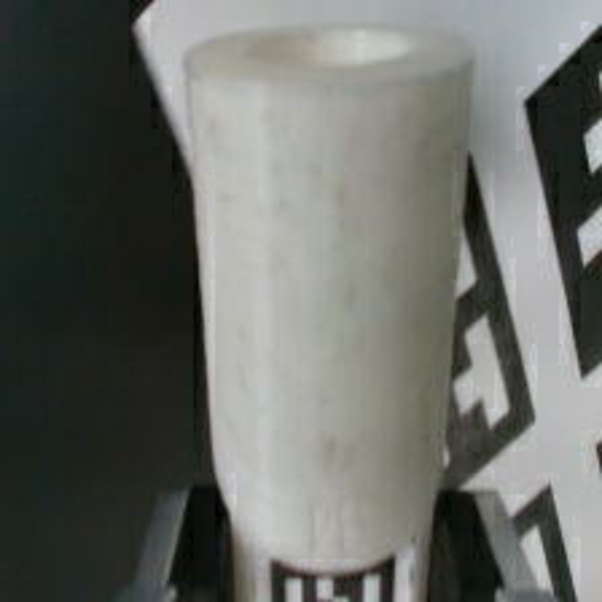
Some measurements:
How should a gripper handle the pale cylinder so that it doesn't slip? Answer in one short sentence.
Close the fingers evenly on opposite sides of its curved wall and hold it with a steady, moderate grip.
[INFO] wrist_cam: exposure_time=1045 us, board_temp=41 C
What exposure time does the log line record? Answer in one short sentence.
The log line records an exposure time of 1045 us.
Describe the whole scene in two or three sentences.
A pale, off-white cylinder with a round hollow in its top fills the middle of the view, with a gripper finger on either side of its lower end. Behind it is a white sheet printed with black blocky marker patterns. The left side of the picture is a plain, dark area.
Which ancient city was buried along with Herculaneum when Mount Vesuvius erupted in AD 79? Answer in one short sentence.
The city of Pompeii was buried in that eruption.
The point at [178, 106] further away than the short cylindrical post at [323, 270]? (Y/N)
Y
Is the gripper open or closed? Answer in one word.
Open
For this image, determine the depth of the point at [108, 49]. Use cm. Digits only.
9.6
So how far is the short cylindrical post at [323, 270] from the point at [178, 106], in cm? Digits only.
5.9
